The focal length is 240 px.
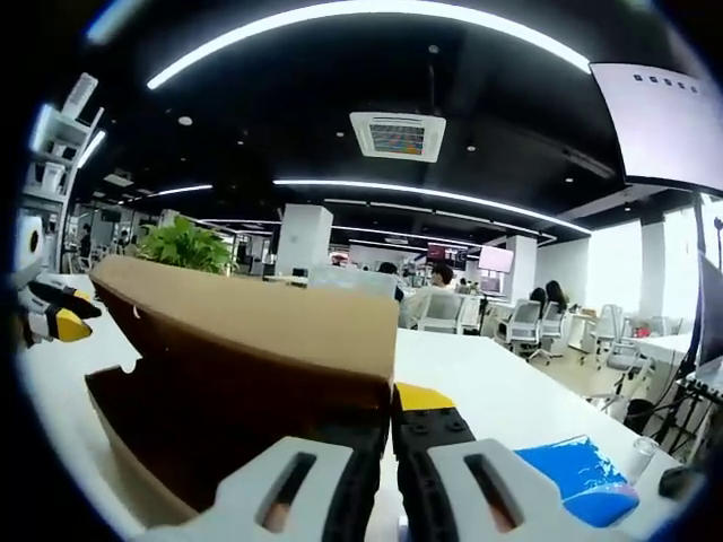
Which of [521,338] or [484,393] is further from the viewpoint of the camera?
[521,338]

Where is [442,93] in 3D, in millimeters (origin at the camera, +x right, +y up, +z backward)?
(581, 1729, -1716)

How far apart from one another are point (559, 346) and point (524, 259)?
2.262 metres

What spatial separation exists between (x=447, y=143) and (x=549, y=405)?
2.953m

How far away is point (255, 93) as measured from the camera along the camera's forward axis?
167.9 cm

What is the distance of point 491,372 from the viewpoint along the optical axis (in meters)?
0.580

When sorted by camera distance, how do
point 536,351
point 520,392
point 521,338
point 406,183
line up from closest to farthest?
point 520,392 < point 521,338 < point 536,351 < point 406,183

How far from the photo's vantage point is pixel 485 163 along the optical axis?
2.830 meters

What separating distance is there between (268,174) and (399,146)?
8.342 feet

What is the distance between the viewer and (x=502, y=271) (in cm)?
334.8

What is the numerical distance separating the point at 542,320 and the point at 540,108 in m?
2.596

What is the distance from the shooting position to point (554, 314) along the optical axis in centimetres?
268.0

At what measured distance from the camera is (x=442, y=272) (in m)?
2.587

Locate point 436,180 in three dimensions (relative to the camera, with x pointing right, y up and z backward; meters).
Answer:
(0.907, 1.551, -3.594)

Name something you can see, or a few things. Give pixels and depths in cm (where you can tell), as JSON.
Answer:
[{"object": "shoe box", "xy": [237, 361]}, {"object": "ceiling air-conditioning cassette", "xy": [398, 136], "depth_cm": 227.5}]

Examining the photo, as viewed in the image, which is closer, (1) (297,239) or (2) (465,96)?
(2) (465,96)

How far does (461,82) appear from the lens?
1.524 m

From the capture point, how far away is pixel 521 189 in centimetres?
331.7
